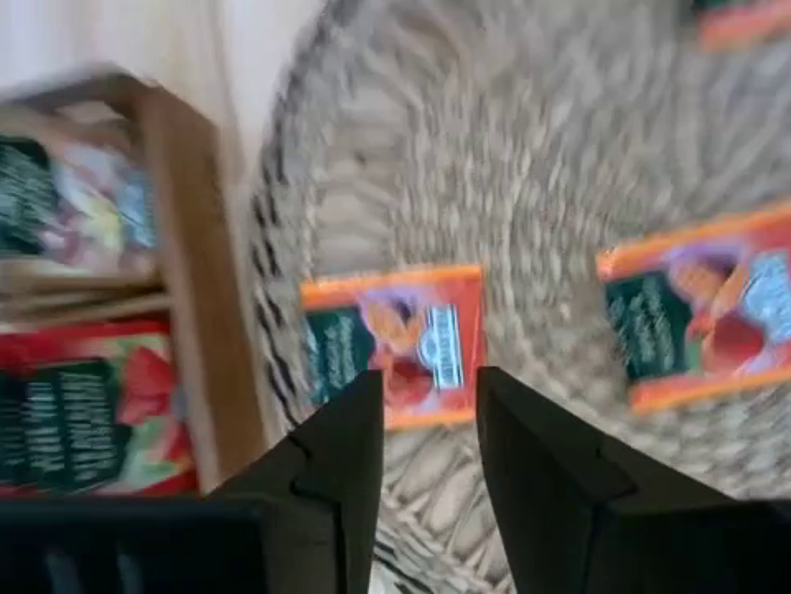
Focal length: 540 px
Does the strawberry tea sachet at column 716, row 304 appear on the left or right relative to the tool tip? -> right
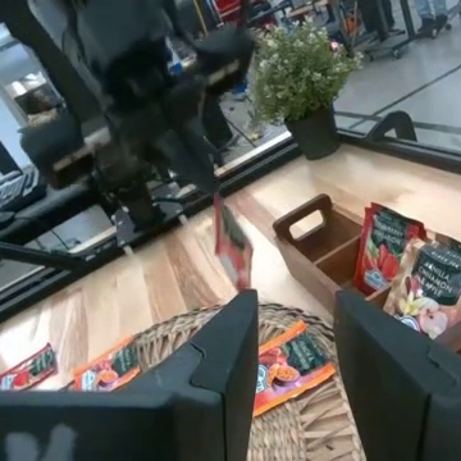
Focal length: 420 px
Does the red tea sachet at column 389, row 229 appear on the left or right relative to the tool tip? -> right
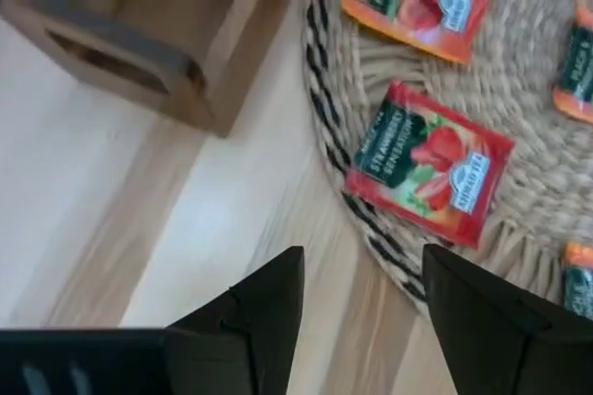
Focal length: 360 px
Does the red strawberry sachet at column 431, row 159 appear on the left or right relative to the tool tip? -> right
